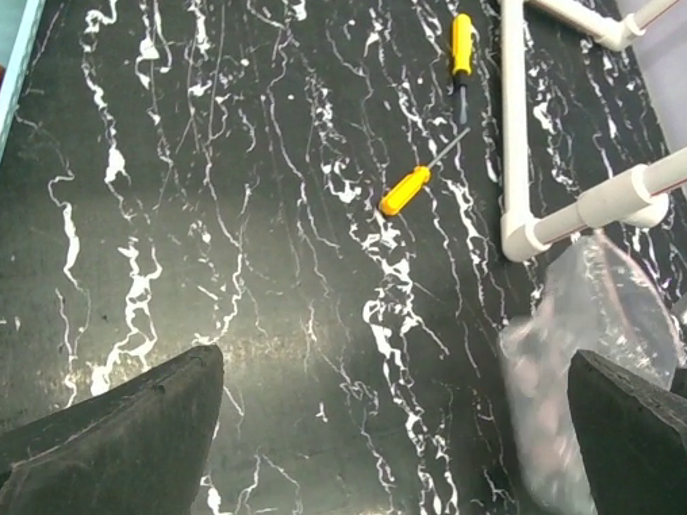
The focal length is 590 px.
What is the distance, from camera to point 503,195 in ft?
2.029

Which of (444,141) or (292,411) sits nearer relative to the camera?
(292,411)

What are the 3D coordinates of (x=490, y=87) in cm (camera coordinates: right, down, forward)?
(17.0, -19.5, 66.9)

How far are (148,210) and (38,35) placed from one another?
0.154 meters

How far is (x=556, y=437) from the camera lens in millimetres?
389

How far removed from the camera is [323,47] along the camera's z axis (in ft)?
1.909

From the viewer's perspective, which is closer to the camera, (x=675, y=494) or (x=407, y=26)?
(x=675, y=494)

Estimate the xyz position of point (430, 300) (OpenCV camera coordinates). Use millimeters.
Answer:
(82, 40, 537)

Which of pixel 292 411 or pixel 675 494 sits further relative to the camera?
pixel 292 411

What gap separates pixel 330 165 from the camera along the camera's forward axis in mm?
540

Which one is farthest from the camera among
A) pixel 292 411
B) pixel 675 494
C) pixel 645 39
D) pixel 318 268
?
pixel 645 39

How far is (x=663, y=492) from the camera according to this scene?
0.089m

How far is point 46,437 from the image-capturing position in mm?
90

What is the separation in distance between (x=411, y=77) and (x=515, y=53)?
5.78 inches

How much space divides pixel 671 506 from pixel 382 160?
19.67 inches

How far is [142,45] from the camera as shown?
0.502 metres

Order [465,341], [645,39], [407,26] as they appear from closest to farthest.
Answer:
[465,341] < [407,26] < [645,39]

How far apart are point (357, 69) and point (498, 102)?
0.179 m

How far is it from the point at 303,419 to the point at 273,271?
12.1 cm

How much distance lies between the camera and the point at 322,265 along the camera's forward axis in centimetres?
50.3

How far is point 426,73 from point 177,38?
0.255 metres

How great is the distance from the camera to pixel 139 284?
1.432 feet

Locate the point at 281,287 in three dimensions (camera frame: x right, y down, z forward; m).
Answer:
(-0.049, 0.025, 0.481)
